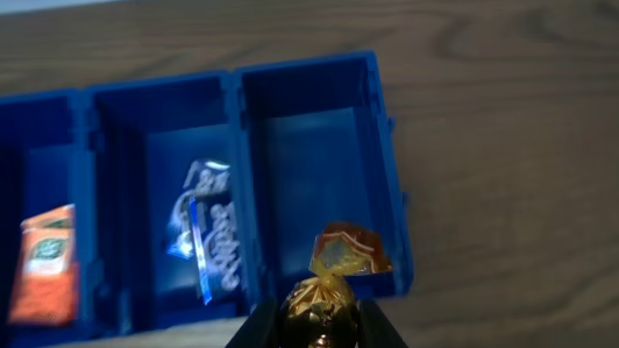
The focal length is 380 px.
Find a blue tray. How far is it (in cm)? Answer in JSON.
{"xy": [93, 148], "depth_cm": 24.6}
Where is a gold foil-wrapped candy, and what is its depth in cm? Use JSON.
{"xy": [319, 313], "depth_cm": 8.7}
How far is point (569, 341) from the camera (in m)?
0.304
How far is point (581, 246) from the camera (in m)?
0.321
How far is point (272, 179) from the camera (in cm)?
32.0
